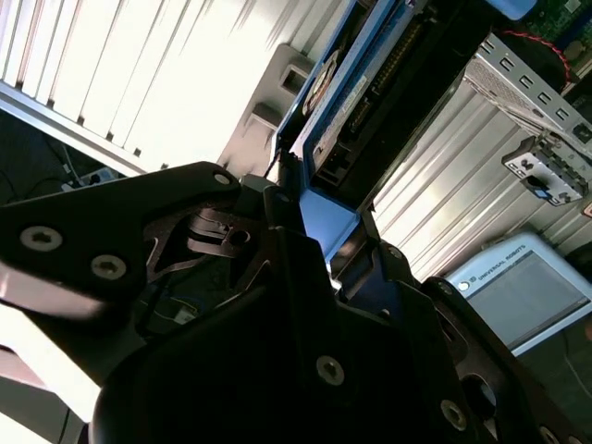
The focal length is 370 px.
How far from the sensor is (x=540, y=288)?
564 millimetres

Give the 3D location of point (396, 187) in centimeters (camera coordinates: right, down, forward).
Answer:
(14.4, -4.6, 51.8)

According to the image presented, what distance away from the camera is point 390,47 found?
0.121 meters

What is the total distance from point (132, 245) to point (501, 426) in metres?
0.097

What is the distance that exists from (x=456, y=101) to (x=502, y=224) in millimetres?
210

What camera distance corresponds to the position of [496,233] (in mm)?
552

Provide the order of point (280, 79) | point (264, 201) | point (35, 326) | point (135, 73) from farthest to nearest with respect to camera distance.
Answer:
1. point (135, 73)
2. point (280, 79)
3. point (264, 201)
4. point (35, 326)

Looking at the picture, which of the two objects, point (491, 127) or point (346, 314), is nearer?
point (346, 314)

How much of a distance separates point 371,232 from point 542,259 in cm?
52.8

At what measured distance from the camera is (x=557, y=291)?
56.6 centimetres

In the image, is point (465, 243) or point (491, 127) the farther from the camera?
point (465, 243)

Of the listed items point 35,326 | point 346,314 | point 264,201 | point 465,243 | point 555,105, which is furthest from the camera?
point 465,243

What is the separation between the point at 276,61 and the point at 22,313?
42.0 centimetres

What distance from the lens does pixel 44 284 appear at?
0.198 feet

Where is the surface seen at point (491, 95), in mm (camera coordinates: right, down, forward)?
(217, -137, 400)

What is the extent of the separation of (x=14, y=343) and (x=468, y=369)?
111mm

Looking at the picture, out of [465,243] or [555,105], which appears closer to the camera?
[555,105]

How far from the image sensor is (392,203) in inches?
20.92

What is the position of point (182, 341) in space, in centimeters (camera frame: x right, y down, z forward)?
(-2.0, 2.2, 6.5)

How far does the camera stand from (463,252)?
571 millimetres

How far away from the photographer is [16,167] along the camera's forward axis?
4.612ft

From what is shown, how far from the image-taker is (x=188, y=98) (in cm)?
46.0

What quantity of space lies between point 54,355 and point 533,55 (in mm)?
345
